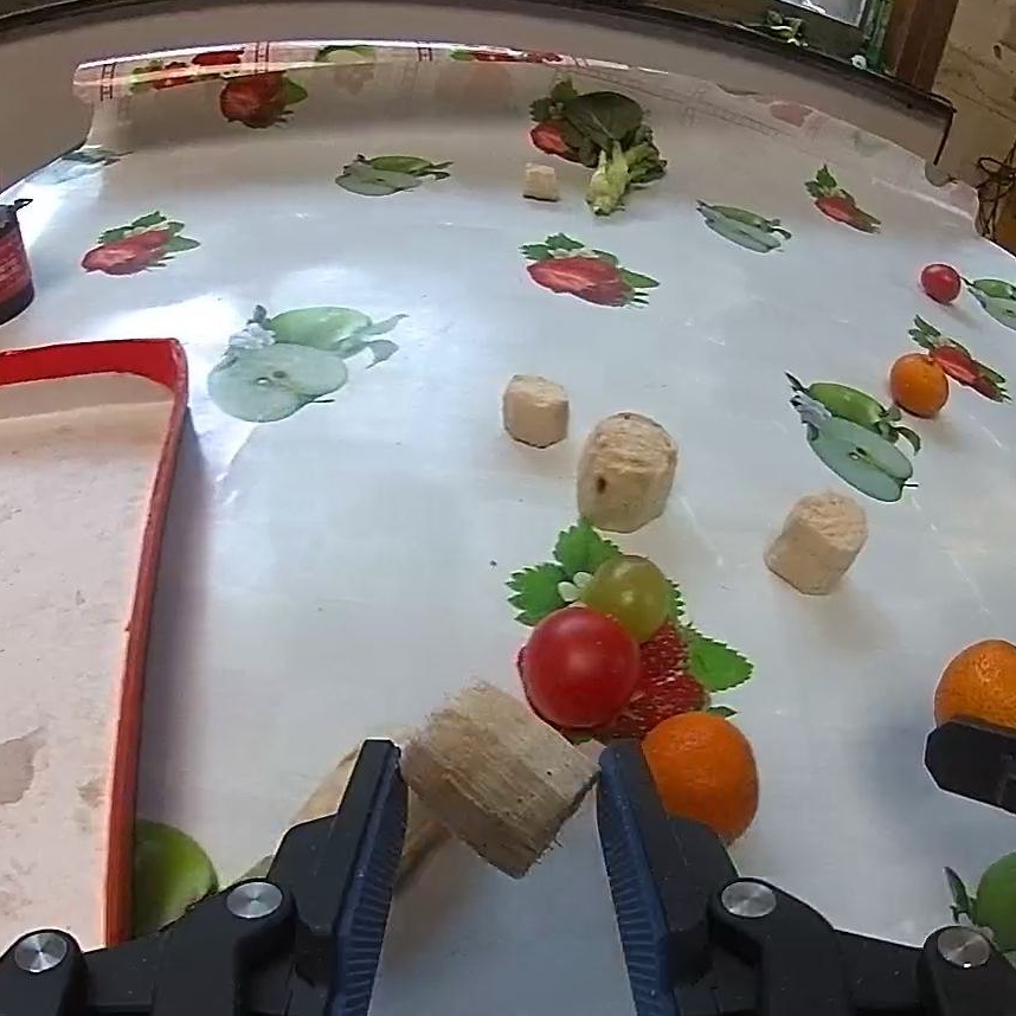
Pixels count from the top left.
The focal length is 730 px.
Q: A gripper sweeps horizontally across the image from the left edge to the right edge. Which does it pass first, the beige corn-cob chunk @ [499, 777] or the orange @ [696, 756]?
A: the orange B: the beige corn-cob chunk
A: B
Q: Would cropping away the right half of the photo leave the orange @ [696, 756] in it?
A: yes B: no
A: B
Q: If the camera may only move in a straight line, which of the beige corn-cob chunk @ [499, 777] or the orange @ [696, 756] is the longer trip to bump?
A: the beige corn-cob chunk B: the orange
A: B
